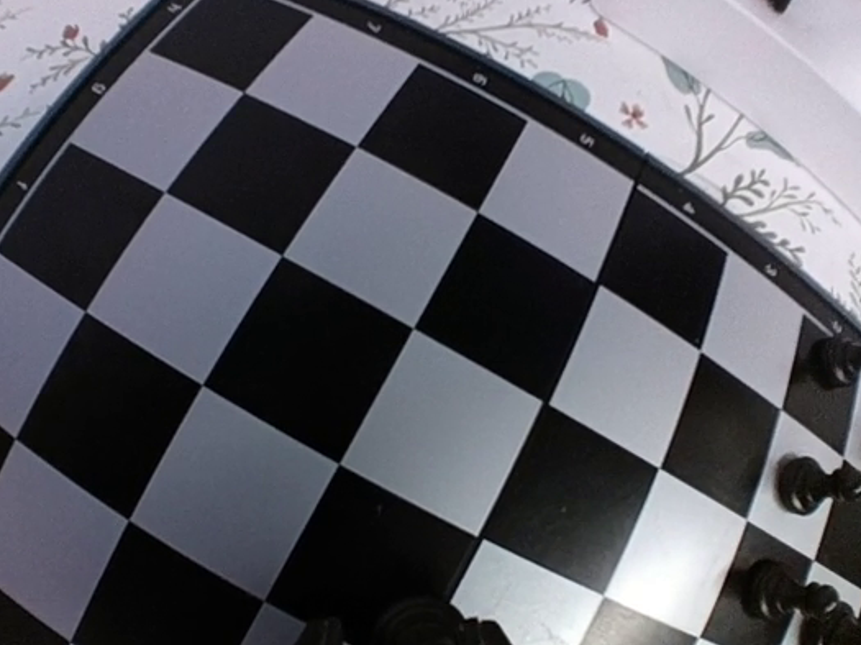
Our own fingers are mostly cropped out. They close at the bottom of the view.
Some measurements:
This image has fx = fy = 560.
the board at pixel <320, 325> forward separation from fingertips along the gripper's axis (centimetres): 4.3
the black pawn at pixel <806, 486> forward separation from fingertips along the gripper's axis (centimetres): 2.9
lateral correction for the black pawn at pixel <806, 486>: right
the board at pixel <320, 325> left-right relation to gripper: left
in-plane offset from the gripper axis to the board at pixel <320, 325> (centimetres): left: 1.7; up: 4.5
